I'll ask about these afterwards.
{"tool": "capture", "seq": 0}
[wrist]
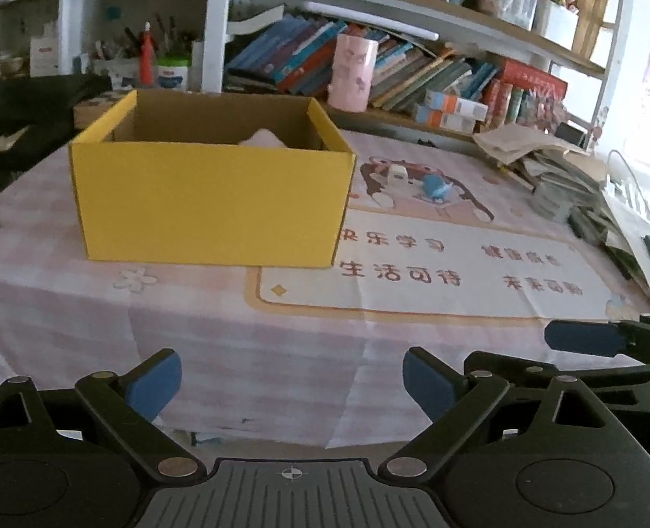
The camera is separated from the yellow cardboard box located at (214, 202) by 31 cm.
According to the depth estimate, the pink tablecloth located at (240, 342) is 31 cm from the camera.
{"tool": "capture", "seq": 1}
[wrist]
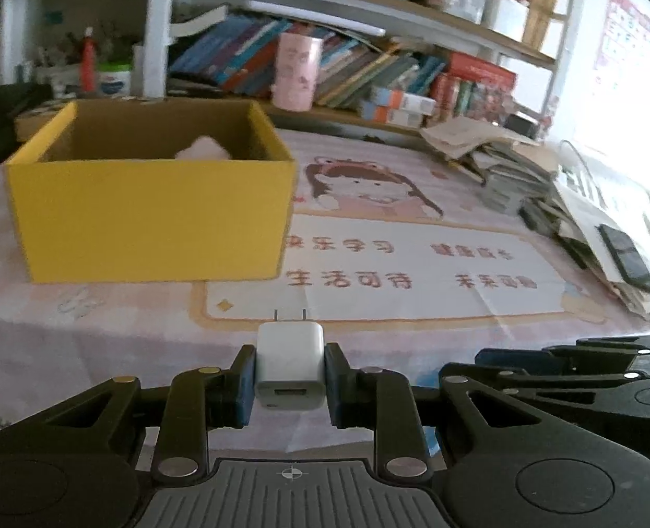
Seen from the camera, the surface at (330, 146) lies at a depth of 75 cm.
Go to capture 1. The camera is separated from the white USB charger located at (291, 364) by 13 cm.
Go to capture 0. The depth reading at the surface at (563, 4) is 62 cm.
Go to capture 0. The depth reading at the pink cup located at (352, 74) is 74 cm.
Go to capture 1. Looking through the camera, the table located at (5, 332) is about 25 cm away.
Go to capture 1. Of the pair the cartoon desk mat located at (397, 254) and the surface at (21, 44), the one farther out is the surface at (21, 44).
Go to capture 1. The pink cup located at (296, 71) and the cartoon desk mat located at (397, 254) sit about 49 cm from each other.
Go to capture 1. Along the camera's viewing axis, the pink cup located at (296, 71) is 73 cm out.
